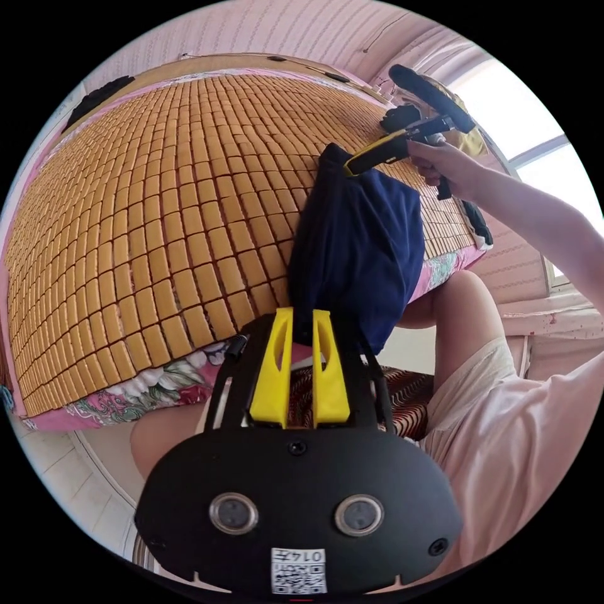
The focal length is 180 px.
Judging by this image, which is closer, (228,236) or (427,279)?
(228,236)

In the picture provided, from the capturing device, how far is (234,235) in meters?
0.184

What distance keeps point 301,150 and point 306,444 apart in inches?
14.69

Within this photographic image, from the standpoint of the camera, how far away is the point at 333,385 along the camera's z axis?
7.1 centimetres

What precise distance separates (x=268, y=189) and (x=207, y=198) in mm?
83

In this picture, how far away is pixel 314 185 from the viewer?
23.0 cm

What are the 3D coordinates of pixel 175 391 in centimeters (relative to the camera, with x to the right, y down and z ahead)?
(-14.7, 9.5, 15.5)

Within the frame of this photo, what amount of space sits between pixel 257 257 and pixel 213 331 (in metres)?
0.093

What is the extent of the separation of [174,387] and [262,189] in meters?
0.268

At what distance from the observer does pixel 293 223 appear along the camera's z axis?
0.213m

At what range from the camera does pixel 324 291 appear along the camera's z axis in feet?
0.664

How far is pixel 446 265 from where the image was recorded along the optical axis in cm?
36.0

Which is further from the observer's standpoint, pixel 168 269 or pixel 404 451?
pixel 168 269

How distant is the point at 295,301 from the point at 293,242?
0.244 ft

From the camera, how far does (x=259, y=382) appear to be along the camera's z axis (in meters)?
0.071

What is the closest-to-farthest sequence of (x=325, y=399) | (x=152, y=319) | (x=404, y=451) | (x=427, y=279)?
1. (x=404, y=451)
2. (x=325, y=399)
3. (x=152, y=319)
4. (x=427, y=279)

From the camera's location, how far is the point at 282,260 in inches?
7.92

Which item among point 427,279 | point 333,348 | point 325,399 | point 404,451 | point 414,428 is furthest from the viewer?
point 427,279

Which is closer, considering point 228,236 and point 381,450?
point 381,450

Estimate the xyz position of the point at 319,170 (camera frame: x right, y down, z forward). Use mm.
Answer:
(23, -224, 239)

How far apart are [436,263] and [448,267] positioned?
0.094 meters

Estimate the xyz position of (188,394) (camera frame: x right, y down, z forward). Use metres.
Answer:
(-0.136, 0.101, 0.166)

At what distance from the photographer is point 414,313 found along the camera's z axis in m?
0.496
